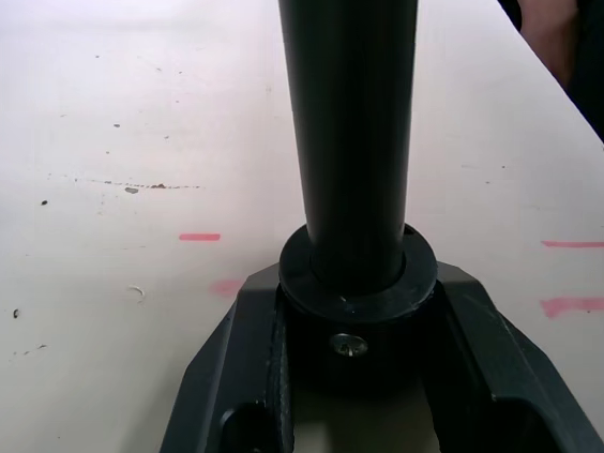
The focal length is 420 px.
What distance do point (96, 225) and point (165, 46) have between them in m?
0.120

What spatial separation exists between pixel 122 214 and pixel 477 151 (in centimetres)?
12.1

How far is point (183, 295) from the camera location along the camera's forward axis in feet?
0.350

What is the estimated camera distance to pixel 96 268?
0.374 ft

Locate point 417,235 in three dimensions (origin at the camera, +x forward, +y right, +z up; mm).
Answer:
(81, 22, -2)

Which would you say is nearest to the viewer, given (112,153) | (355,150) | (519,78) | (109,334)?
(355,150)

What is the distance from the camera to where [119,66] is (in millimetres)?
195

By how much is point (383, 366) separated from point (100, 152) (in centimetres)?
12.7

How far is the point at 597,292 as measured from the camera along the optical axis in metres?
0.106

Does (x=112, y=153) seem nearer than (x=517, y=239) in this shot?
No

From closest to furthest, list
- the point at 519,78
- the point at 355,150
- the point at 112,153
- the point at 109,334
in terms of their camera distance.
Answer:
the point at 355,150, the point at 109,334, the point at 112,153, the point at 519,78

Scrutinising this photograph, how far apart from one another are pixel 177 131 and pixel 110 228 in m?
0.051

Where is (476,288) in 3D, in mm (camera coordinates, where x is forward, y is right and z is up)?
(73, 30, -11)

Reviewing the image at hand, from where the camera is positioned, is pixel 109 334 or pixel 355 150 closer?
pixel 355 150

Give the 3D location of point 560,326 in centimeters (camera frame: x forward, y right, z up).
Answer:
(10.0, 6.2, -2.4)

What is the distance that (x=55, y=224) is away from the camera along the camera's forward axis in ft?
0.416

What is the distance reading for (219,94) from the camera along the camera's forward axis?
6.91 inches

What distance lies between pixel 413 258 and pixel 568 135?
0.122 meters

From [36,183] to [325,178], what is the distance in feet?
0.397

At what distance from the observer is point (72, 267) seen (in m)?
0.114

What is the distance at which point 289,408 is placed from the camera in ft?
0.240

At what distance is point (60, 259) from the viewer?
11.7 centimetres
